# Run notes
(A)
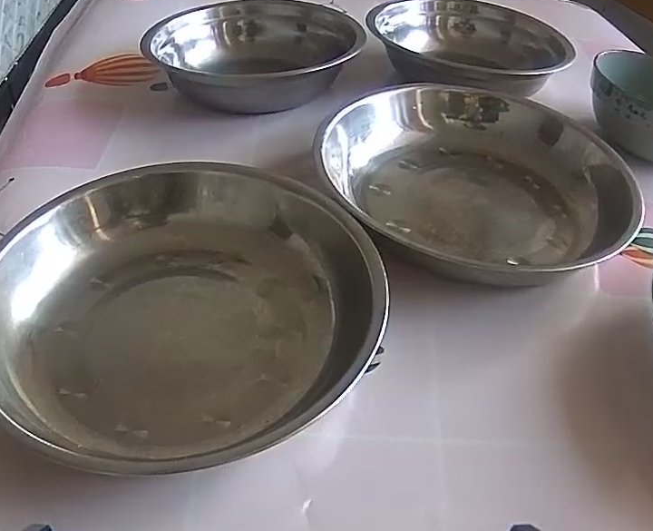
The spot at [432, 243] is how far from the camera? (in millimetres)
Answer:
379 mm.
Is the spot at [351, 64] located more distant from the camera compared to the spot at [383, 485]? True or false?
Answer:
True.
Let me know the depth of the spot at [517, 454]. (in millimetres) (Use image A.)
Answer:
281 mm.
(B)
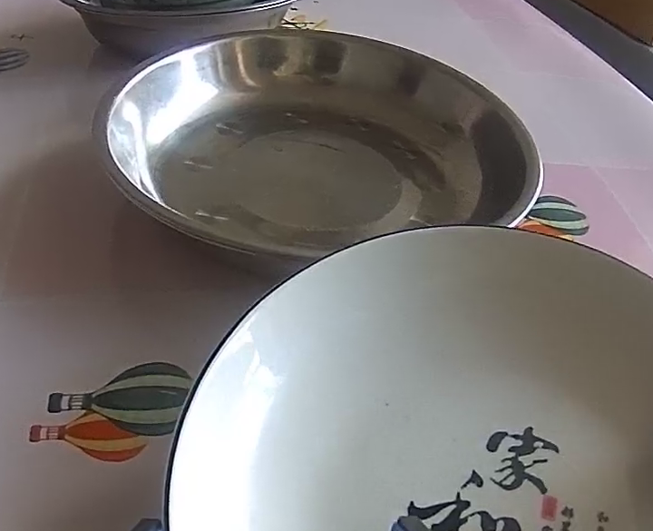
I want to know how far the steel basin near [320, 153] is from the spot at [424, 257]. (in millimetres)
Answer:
145 mm.
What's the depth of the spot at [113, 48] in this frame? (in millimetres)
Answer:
399 mm.
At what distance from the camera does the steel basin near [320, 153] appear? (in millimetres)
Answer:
336 mm.
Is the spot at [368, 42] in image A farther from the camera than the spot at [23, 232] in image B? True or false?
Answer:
True.
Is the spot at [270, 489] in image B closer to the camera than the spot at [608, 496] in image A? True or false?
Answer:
True.
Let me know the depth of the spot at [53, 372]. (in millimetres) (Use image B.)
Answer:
223 mm.
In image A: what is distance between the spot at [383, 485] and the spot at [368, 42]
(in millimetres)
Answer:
427 mm.
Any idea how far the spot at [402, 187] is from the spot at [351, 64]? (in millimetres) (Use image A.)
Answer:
175 mm.
